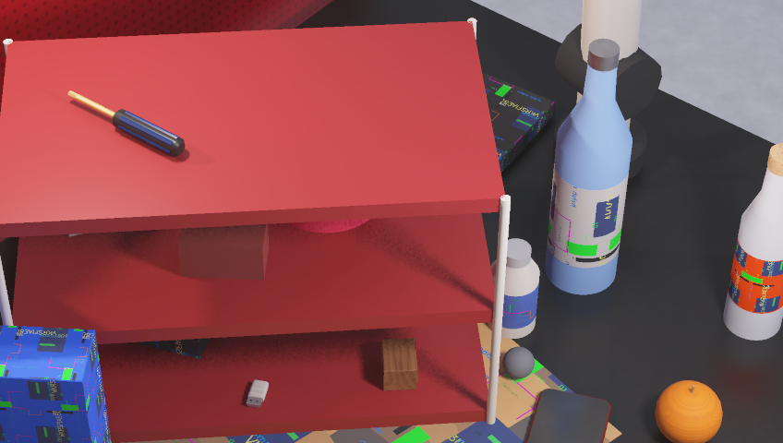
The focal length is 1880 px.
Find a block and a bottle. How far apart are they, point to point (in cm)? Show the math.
Block: at (224, 252), depth ≈ 176.0 cm
Bottle: at (589, 182), depth ≈ 188.5 cm
Gap across the image ≈ 36.1 cm
Depth gap = 188.5 - 176.0 = 12.5 cm
Straight-line distance = √(gap across the image² + depth gap²) = √(36.1² + 12.5²) = 38.2 cm
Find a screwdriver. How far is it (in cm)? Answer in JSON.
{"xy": [138, 127], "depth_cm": 169.8}
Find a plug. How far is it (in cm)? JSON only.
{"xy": [257, 393], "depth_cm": 185.7}
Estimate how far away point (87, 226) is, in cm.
164.1
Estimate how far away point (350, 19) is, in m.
2.340
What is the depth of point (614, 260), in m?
1.984
